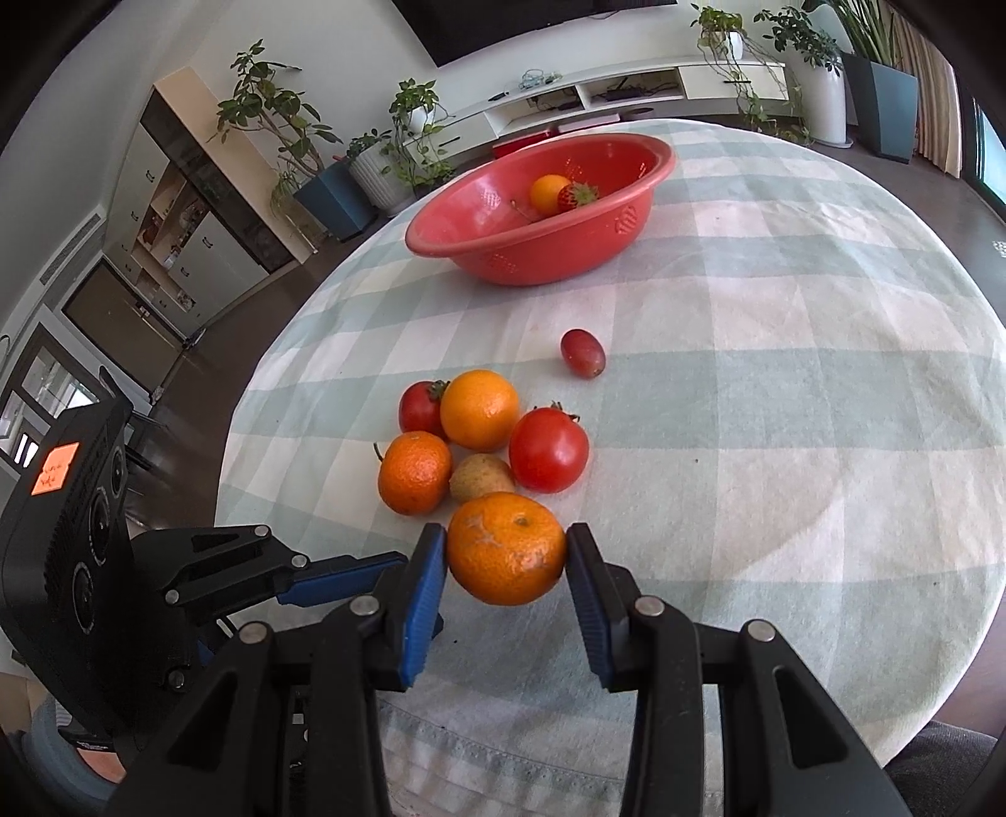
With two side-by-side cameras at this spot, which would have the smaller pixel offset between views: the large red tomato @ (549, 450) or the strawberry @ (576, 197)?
the strawberry
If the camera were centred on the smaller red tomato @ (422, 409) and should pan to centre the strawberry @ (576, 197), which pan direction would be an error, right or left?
left
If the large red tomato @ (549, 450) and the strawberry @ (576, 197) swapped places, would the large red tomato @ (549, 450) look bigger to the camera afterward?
no
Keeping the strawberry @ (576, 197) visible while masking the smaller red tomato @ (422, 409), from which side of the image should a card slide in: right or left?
left
